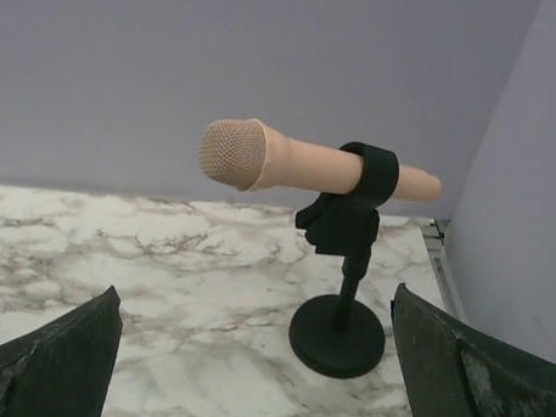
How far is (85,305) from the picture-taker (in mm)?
130

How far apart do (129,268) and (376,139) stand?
37.3 cm

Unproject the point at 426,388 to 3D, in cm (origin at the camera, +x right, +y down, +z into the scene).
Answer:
(3.6, 4.4, 11.4)

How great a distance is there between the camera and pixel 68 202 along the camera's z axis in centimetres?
69.5

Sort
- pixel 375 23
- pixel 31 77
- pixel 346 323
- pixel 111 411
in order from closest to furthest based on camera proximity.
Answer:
pixel 111 411 < pixel 346 323 < pixel 375 23 < pixel 31 77

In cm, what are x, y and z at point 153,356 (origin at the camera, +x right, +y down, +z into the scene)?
(-13.4, 16.1, 50.6)

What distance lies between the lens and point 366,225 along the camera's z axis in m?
0.412

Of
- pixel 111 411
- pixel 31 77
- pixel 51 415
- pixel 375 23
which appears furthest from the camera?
pixel 31 77

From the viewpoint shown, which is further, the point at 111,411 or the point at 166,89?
the point at 166,89

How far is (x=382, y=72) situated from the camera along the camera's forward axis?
0.607 meters

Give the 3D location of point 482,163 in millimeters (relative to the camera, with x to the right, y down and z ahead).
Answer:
(279, -61, 658)

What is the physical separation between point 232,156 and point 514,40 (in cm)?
44.5

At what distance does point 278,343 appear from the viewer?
53.3 cm

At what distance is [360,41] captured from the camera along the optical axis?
58.3 centimetres

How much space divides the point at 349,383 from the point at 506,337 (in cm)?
20.1

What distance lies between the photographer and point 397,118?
64.6cm

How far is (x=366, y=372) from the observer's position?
0.511 m

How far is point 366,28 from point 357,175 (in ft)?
0.912

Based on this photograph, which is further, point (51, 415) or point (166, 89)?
point (166, 89)

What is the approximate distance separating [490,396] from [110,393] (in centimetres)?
46.6

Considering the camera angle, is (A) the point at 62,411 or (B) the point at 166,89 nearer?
(A) the point at 62,411

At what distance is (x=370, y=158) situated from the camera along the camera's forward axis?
0.374 metres

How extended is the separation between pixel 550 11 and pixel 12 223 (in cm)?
71.3
